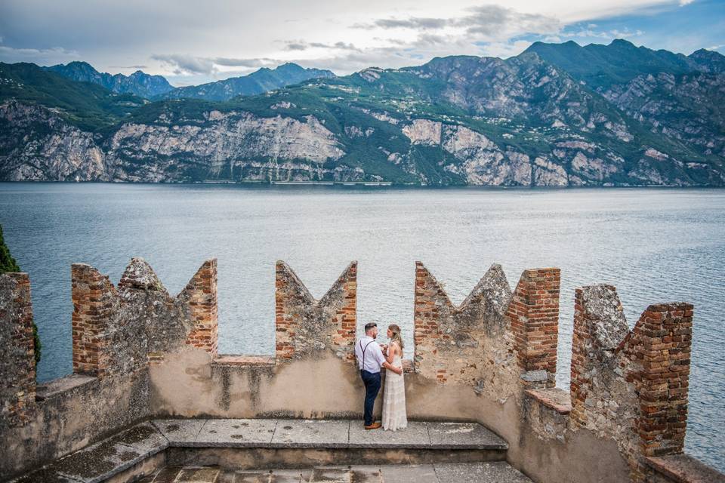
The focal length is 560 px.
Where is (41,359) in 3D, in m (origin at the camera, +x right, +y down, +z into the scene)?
(-16.44, 6.06, 28.86)

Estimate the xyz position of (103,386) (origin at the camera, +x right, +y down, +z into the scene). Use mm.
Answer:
(-3907, 2190, 8477)

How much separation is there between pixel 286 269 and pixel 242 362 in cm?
175

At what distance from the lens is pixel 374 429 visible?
29.3 ft

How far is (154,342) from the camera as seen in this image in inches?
364

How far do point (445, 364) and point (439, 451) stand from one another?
55.1 inches

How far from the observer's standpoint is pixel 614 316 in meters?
6.99

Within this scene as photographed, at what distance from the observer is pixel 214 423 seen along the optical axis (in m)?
9.05

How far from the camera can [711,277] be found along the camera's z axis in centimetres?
5022

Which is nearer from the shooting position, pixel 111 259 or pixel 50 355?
pixel 50 355

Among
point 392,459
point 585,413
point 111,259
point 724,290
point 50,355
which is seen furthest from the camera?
point 111,259

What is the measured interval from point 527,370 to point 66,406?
6.64 meters

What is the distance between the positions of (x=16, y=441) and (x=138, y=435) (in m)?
1.77

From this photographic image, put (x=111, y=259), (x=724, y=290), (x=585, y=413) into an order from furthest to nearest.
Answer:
(x=111, y=259)
(x=724, y=290)
(x=585, y=413)

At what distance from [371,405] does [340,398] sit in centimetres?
62

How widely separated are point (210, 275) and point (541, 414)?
542 centimetres

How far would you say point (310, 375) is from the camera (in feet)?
30.4

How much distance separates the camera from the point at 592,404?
707cm

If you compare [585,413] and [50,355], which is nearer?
[585,413]

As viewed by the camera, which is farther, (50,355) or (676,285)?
(676,285)

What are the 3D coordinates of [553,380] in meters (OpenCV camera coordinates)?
(2.87, 2.10, 8.47)

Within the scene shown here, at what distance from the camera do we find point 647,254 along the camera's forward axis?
63.9 meters

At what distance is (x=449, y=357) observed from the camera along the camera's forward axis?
9.31m
